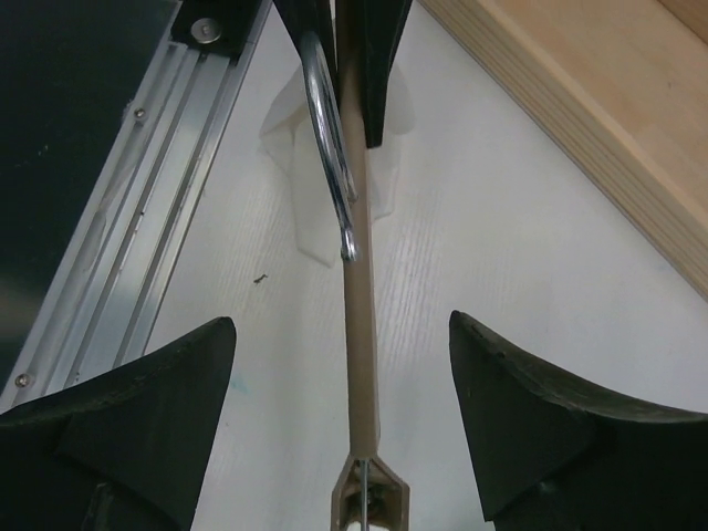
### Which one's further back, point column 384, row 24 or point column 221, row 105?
point column 221, row 105

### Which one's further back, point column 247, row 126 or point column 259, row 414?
point column 247, row 126

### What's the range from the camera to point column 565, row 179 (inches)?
16.2 in

